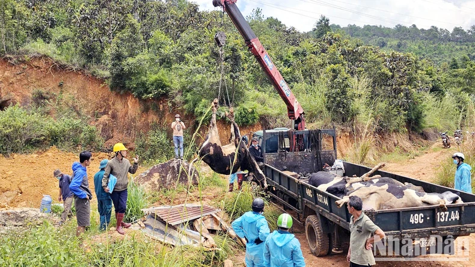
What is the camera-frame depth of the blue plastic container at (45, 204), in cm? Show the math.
Edges: (47, 194), (45, 213)
True size across the line of sight ~ 38.1 cm
Size in the image = sqrt((47 - 45)**2 + (213 - 194)**2) = 19 px
Focal length ~ 370 px
Distance = focal length * true size / size in the image = 370 * 38.1 / 19 = 741.9 cm
